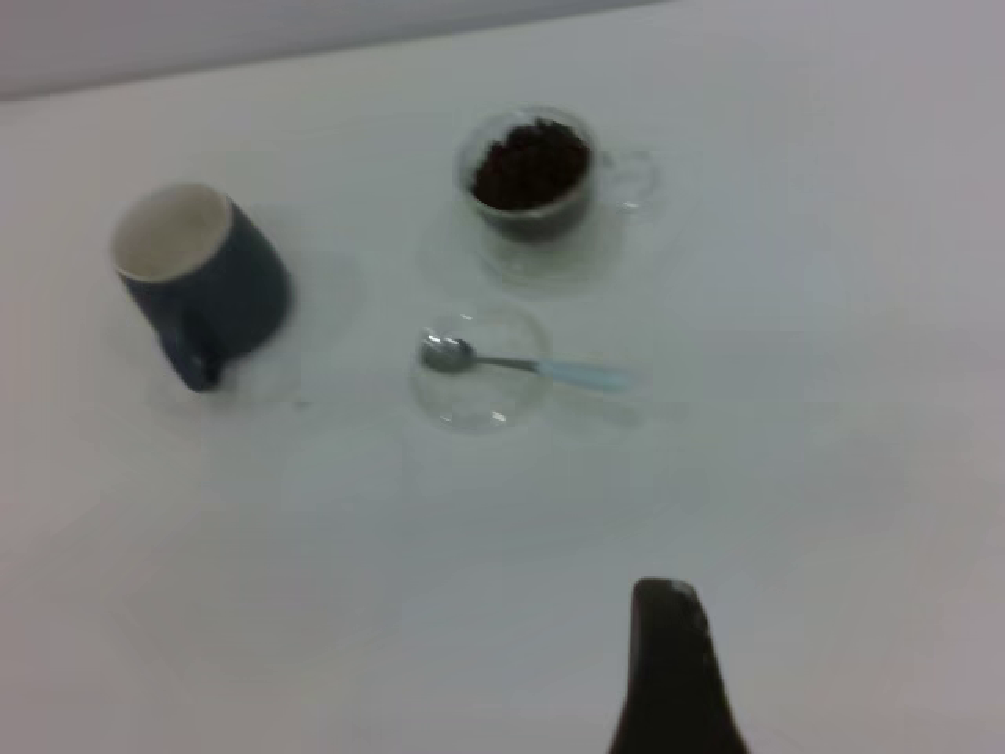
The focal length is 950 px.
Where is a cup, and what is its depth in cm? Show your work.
Position in the image: (200, 270)
Edges: (155, 193), (249, 351)
Size in the image = sqrt((249 - 155)**2 + (351 - 193)**2) = 184 px
Real size ~ 11.5 cm
Depth = focal length * real size / size in the image = 950 * 11.5 / 184 = 59.4 cm
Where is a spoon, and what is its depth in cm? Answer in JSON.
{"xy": [445, 354], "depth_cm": 59.8}
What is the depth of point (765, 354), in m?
0.556
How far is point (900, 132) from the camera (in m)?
0.619
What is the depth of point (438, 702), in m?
0.492
